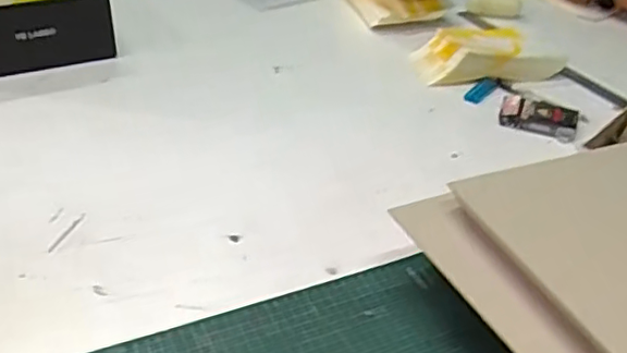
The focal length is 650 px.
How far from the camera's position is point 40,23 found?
95.4cm

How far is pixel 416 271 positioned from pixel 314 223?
12.8 cm

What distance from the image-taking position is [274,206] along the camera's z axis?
0.748 m

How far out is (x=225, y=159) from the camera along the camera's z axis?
0.843 metres

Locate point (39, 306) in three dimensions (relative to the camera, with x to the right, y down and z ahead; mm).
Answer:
(-250, 119, 599)

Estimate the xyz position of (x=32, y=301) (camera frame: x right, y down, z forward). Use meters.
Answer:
(-0.260, 0.115, 0.606)

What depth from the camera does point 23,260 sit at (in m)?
0.645

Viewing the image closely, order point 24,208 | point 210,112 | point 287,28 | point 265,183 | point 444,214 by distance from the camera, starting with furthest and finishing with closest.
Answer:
point 287,28 > point 210,112 > point 265,183 > point 24,208 > point 444,214

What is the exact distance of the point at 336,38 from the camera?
1.106 metres

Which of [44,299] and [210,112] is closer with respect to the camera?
[44,299]

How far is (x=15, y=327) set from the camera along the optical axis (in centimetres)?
57.7

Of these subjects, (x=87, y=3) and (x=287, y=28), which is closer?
(x=87, y=3)

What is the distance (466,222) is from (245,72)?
0.516 metres

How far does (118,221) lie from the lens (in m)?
0.710

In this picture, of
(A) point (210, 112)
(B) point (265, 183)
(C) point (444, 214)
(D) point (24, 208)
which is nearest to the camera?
(C) point (444, 214)

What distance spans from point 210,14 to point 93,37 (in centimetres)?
27.8

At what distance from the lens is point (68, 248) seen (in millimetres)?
666

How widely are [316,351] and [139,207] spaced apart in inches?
11.23

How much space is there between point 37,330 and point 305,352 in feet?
0.773

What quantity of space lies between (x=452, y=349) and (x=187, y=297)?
244 mm

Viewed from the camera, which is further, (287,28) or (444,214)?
(287,28)

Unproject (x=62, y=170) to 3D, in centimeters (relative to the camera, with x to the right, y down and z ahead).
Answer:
(-30.6, -0.7, 79.8)

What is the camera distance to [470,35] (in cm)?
99.8
